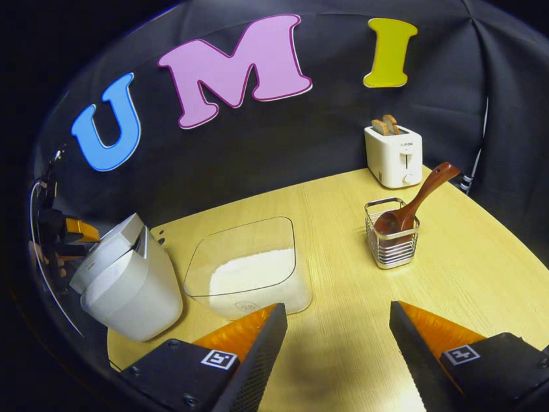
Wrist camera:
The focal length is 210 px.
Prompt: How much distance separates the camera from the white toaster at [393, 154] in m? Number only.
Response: 0.457

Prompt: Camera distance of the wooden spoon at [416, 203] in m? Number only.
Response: 0.257

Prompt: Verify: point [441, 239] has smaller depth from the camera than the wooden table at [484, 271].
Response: No.

